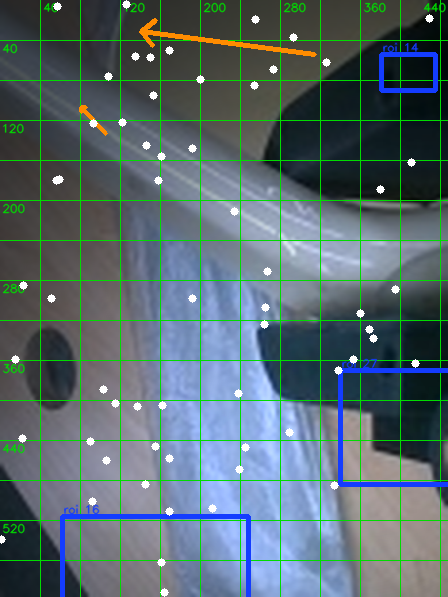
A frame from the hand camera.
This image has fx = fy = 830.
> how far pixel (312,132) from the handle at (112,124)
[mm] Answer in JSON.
{"value_mm": 24}
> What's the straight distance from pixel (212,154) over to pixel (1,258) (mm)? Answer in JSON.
{"value_mm": 454}
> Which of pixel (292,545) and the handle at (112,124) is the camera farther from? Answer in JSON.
{"value": "pixel (292,545)"}
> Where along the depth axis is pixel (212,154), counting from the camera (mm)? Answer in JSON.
{"value_mm": 95}
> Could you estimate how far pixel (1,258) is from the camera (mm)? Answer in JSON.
{"value_mm": 529}
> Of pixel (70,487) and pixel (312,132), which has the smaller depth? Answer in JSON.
{"value": "pixel (312,132)"}
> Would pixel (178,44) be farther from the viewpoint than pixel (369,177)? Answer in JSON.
{"value": true}
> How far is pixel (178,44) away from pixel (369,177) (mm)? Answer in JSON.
{"value_mm": 182}
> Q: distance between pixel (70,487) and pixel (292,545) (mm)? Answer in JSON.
{"value_mm": 167}
